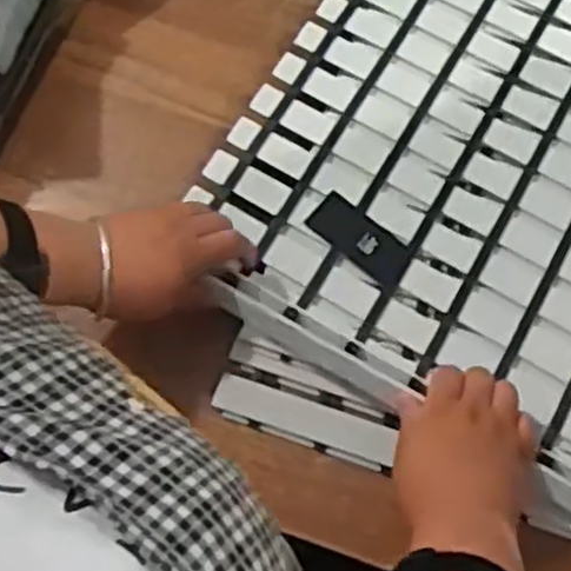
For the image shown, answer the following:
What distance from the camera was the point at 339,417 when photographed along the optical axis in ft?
2.31

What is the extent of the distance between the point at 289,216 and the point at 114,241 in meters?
0.16

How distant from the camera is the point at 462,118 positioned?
75.5 centimetres

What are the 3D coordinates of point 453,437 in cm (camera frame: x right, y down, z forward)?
(11.9, 10.6, 61.6)

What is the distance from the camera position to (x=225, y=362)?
721mm

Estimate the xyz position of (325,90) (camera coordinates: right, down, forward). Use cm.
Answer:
(3.7, -18.1, 78.0)

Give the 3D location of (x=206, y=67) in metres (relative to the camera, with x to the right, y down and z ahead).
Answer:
(-0.076, -0.210, 0.817)

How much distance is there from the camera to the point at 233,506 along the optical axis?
1.012 feet

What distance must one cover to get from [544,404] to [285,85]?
0.36 m

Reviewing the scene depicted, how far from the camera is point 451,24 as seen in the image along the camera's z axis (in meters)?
0.79

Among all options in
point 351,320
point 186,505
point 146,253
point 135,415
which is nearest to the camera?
point 186,505

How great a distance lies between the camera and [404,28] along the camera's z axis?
31.22 inches

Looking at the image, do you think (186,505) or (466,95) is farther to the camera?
(466,95)

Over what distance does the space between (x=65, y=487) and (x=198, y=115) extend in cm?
56.7

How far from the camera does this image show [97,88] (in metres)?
0.81

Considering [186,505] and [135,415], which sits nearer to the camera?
[186,505]

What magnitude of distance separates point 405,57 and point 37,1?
0.34 m

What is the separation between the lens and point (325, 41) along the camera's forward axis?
0.79 meters

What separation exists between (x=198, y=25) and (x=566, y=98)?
0.36m

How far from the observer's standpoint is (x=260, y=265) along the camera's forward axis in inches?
28.52

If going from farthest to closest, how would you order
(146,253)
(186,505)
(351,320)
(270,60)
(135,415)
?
(270,60)
(351,320)
(146,253)
(135,415)
(186,505)

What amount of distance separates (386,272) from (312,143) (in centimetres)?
13.8
